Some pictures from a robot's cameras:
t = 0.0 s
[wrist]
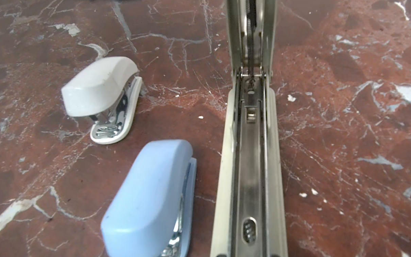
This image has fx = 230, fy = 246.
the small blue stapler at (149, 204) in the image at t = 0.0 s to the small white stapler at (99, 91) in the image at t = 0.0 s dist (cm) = 8.8
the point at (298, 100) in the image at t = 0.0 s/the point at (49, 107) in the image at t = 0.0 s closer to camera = point at (298, 100) in the image at t = 0.0 s
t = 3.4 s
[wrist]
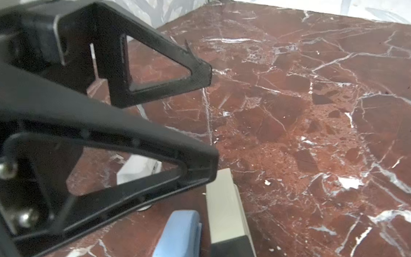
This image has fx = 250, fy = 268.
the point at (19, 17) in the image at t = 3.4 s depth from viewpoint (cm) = 12.5
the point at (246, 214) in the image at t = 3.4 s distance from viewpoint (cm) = 21.6
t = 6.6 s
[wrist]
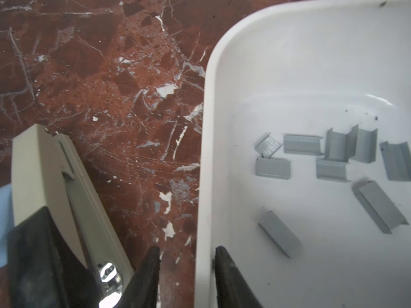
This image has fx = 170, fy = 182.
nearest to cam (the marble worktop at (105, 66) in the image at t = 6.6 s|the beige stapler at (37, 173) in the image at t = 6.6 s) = beige stapler
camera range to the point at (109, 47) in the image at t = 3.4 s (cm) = 17.7
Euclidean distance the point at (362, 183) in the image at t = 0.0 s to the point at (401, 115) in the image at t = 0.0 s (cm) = 5.3
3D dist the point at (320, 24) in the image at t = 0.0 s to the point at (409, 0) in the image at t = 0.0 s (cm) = 8.1
